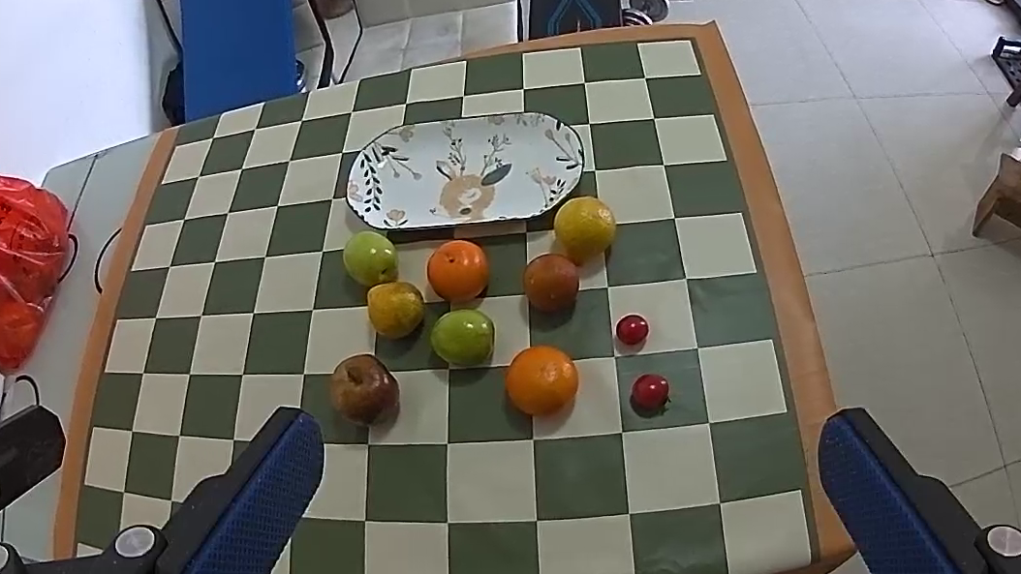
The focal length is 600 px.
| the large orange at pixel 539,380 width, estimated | 6.3 centimeters |
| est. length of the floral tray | 27.8 centimeters |
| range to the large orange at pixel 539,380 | 50.6 centimeters |
